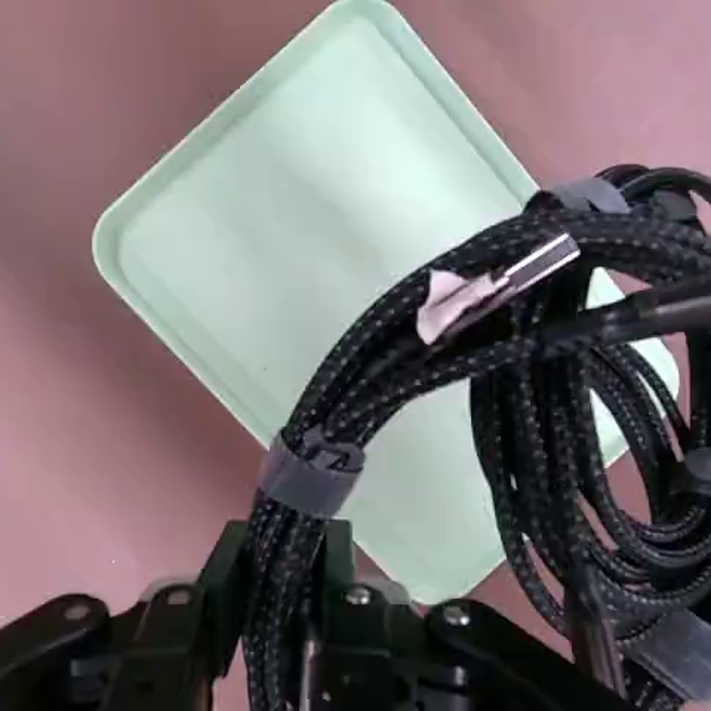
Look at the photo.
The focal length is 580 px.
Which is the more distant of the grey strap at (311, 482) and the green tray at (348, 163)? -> The green tray is the farther one.
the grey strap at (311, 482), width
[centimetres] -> 2.0 centimetres, roughly.
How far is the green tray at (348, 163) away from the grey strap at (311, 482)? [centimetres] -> My estimate is 32.2 centimetres.
